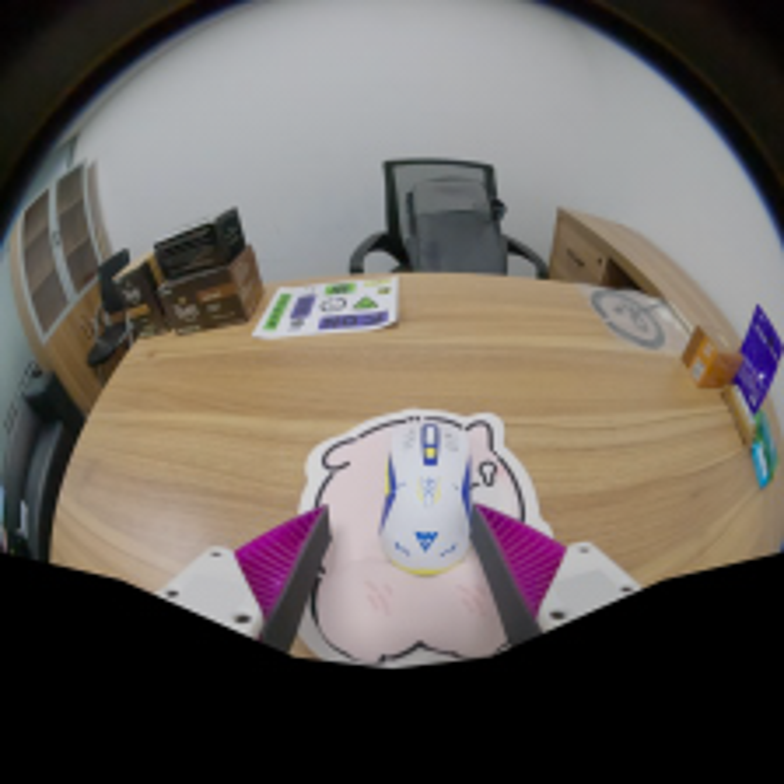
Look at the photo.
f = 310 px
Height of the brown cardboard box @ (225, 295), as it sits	90 mm
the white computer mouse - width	58 mm
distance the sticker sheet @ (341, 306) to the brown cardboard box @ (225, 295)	174 mm
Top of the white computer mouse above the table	41 mm
